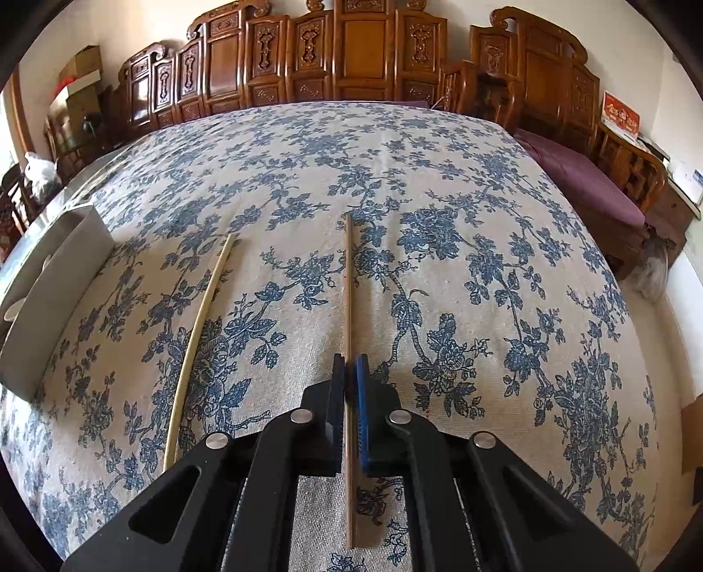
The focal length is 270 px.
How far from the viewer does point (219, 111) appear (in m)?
1.045

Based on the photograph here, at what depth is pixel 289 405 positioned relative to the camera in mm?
121

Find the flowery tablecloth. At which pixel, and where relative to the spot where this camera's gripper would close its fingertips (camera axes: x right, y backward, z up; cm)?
[483, 220], offset (11.5, -7.9, 10.3)

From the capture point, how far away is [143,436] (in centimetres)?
10.2

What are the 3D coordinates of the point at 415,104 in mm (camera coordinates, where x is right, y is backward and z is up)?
(266, -870, 780)

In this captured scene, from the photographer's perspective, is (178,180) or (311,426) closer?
(311,426)

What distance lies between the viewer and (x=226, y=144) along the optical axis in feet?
1.150

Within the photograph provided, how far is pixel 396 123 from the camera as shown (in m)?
0.379

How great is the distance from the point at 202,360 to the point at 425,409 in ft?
0.400

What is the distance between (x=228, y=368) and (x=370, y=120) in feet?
1.419

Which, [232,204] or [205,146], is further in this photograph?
[205,146]

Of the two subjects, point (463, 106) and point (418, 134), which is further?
point (463, 106)

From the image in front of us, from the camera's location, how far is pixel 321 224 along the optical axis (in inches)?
8.00

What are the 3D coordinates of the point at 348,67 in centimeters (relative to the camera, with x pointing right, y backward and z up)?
(-0.6, -86.0, 99.2)

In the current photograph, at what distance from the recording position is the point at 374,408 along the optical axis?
3.41 inches

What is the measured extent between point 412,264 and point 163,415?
0.180 meters

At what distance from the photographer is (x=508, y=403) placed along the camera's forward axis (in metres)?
0.115

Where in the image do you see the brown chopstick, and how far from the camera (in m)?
(348, 282), 0.166 m

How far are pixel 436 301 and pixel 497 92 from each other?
79.1 cm

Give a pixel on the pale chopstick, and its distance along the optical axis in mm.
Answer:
[193, 342], 138 mm
